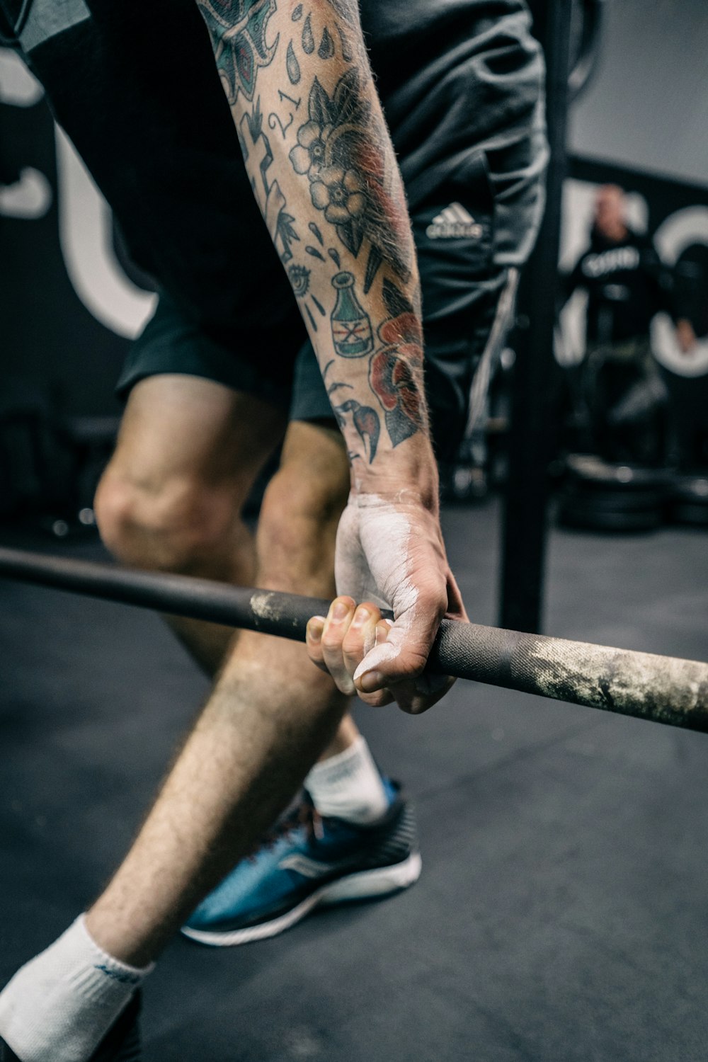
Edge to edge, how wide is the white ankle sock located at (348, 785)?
8.0 cm.

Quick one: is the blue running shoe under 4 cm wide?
No.

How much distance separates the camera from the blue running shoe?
110.0 cm.

